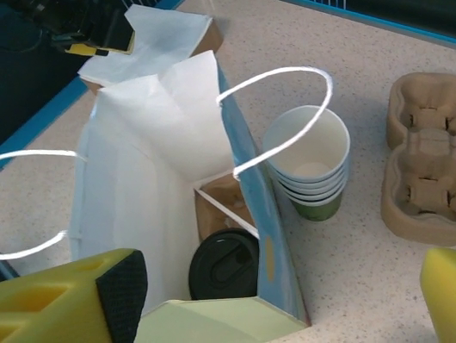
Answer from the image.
Question: Turning the photo 90 degrees so its left edge becomes the bottom, would the brown moulded-pulp cup carrier be above or below the gripper?
Answer: Above

Question: Right or left: which direction should I push the brown moulded-pulp cup carrier to widen its gap from the photo's centre line?
Answer: Right

Question: Scrolling through this picture from its upper end, which of the brown moulded-pulp cup carrier or the brown cardboard insert do you come across first?
Answer: The brown moulded-pulp cup carrier

